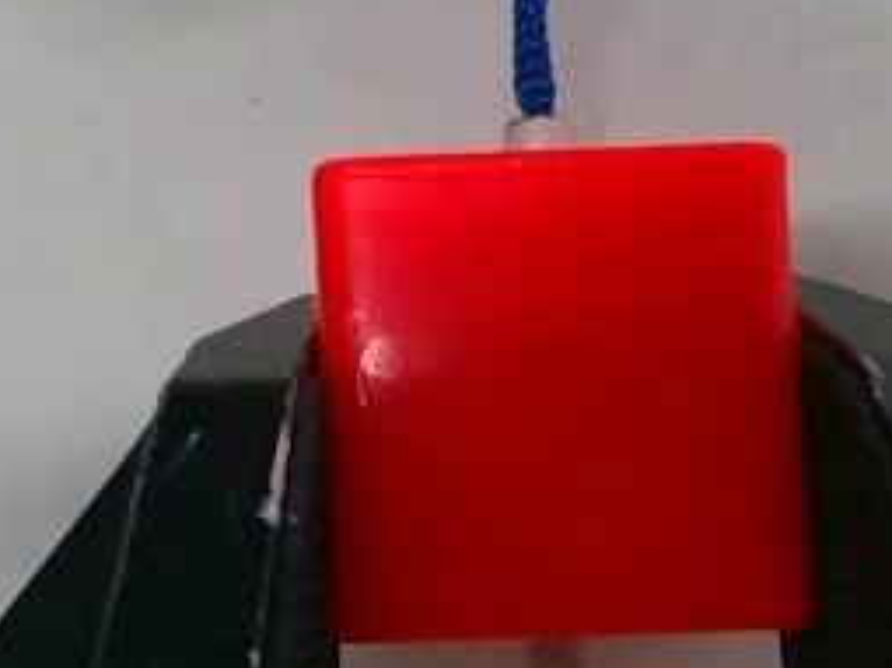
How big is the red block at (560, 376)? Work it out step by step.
Real span ≈ 2.9 cm
Edges: (550, 153), (573, 635)
Apparent span = √((573 − 550)² + (635 − 153)²) = 483 px
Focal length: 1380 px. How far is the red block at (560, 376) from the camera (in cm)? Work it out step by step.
Distance from the camera = focal length × real span / apparent span = 1380 × 2.9 / 483 = 8.3 cm
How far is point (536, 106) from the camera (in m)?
0.106
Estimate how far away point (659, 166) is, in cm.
8.2
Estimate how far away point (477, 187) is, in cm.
8.3
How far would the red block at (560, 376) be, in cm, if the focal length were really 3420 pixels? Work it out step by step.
Distance from the camera = focal length × real span / apparent span = 3420 × 2.9 / 483 = 20.5 cm
